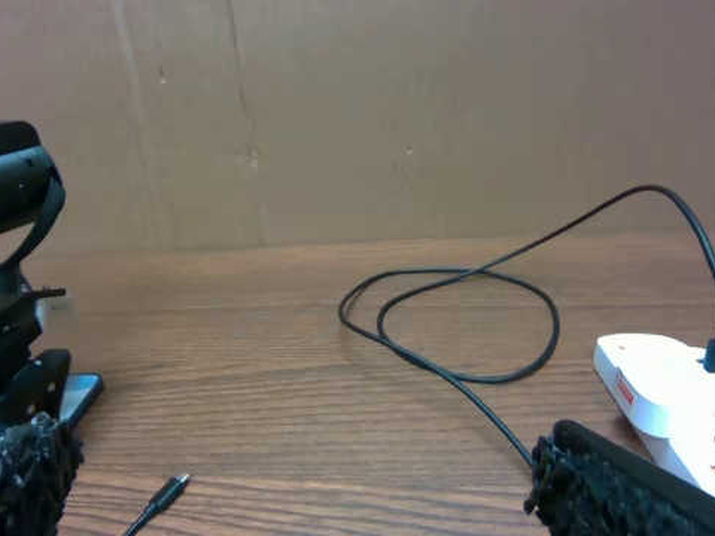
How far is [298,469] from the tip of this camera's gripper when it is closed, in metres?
0.238

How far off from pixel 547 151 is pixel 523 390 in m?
0.320

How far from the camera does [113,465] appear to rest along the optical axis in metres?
0.319

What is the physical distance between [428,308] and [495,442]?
0.170m

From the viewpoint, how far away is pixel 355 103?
56.2 centimetres

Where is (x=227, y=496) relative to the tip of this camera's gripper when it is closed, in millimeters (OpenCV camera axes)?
(-73, 108, 200)

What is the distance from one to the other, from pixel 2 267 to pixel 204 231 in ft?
1.071

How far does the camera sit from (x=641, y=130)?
55.9cm

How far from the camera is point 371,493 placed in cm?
29.3

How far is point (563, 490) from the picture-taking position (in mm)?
93

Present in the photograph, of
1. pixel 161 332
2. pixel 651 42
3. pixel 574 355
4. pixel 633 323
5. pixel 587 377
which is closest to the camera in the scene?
pixel 587 377

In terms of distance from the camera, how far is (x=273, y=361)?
416 millimetres

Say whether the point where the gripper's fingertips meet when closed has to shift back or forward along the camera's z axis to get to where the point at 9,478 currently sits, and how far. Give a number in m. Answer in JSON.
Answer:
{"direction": "back", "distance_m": 0.024}

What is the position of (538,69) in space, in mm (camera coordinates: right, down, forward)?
(194, -215, 538)

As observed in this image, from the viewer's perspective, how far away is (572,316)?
44.9 centimetres

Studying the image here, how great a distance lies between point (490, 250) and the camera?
1.901 feet

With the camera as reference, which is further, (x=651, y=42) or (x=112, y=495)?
(x=651, y=42)

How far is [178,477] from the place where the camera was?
1.010 feet

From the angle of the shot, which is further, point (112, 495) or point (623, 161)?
point (623, 161)

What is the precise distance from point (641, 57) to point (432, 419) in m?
0.445

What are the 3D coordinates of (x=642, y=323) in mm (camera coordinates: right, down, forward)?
(242, 48, 434)

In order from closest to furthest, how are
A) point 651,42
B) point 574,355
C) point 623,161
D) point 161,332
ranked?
point 574,355, point 161,332, point 651,42, point 623,161

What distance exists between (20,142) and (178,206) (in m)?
0.344

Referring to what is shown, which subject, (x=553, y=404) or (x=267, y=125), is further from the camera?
(x=267, y=125)

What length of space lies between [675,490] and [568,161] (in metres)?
0.566

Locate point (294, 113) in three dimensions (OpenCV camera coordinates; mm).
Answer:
(-76, -184, 571)

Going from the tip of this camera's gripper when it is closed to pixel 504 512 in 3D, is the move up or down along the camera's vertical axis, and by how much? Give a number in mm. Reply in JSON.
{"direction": "down", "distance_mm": 103}
